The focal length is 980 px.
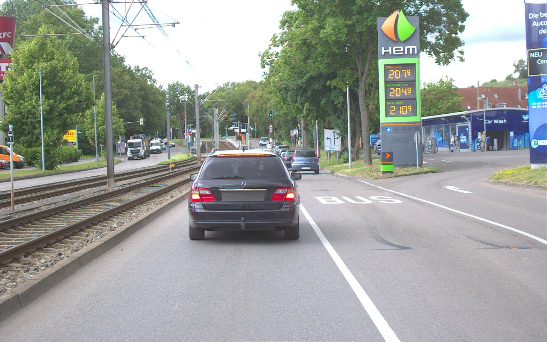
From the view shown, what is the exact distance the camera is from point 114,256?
45.8 ft

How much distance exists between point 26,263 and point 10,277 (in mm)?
1532

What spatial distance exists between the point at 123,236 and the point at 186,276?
4.14m

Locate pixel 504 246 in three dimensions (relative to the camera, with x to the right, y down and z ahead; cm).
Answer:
(364, 123, 1527)

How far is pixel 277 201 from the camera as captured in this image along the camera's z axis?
14488mm

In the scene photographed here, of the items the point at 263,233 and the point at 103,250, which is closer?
the point at 103,250

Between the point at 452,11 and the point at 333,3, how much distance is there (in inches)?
248

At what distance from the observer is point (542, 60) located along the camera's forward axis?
36.3m

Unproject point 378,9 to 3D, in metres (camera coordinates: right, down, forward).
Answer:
(5.53, -8.16, 50.71)

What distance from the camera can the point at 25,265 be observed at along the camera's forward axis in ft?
40.6

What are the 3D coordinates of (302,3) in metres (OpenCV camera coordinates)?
(1.63, -8.53, 51.20)

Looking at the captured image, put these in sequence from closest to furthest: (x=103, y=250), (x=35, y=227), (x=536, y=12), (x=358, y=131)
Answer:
(x=103, y=250) → (x=35, y=227) → (x=536, y=12) → (x=358, y=131)

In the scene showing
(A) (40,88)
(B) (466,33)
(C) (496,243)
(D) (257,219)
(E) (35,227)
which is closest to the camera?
(D) (257,219)

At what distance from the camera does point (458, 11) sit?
5253cm

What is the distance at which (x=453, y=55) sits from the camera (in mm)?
54749

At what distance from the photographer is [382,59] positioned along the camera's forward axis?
54682mm

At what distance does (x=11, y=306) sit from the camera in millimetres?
8656

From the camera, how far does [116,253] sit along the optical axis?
46.6 ft

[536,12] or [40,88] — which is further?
[40,88]

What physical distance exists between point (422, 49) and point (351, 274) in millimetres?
37919

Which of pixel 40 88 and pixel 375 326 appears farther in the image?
pixel 40 88

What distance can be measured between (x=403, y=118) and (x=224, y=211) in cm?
3499

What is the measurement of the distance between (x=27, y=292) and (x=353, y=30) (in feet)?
136
